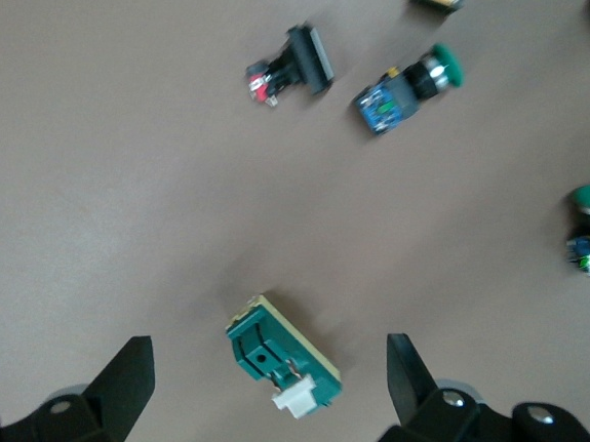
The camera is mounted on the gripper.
The distance separating the load switch at (280, 359) from the fingertips is 20.1 cm.
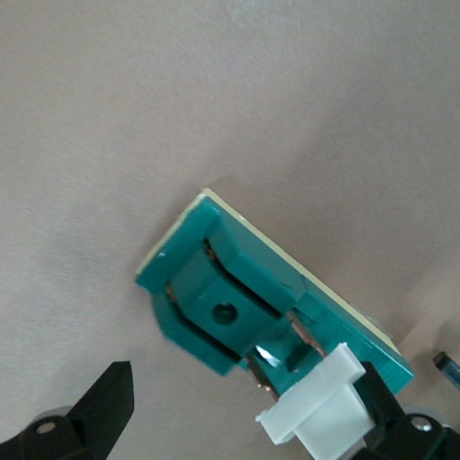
The distance separating the handle at (328, 407) from the fingertips is 5.0 cm.
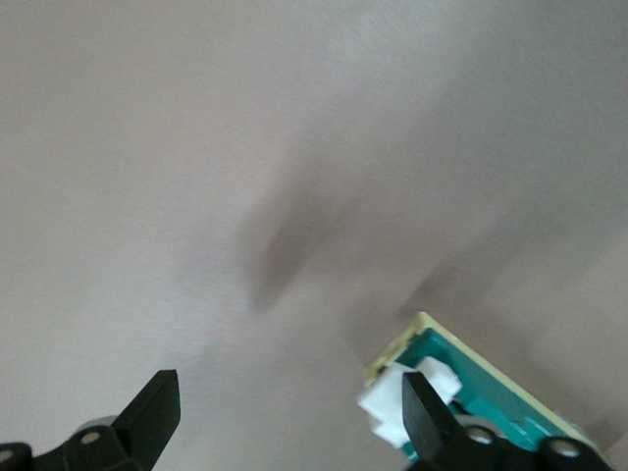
The distance separating the white handle at (392, 406) from the fingertips is 4.4 cm.
